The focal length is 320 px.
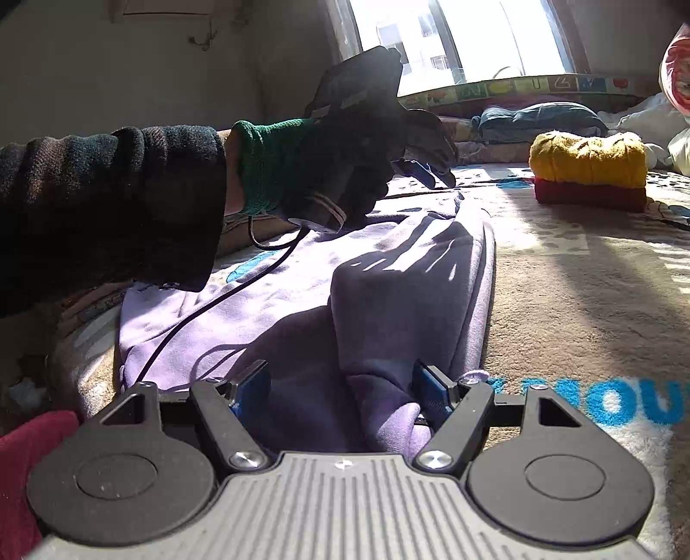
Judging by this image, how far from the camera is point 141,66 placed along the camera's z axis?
4.574ft

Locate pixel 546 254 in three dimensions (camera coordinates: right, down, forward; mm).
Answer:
(204, -36, 272)

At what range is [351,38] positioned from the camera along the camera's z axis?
1502mm

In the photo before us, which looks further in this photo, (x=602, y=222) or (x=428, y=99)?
(x=428, y=99)

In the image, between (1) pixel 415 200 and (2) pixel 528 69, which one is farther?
(2) pixel 528 69

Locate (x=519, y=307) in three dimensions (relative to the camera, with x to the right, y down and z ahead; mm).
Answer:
(128, 12, 205)

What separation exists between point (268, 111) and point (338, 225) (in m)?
2.411

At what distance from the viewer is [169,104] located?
161.1cm

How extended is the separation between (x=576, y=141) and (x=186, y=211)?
1.722 feet

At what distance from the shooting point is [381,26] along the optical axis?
1.482 metres

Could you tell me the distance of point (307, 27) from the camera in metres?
1.661

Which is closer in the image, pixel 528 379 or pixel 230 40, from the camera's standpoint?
pixel 528 379

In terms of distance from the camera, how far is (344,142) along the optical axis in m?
0.241

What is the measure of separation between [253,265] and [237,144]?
0.911ft

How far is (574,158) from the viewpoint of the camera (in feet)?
1.113

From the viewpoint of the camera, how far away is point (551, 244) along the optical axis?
0.291m

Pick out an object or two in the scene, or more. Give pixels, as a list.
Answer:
- black cable [201, 310]
- purple sweatshirt [410, 280]

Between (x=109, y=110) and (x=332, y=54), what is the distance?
54.60 inches
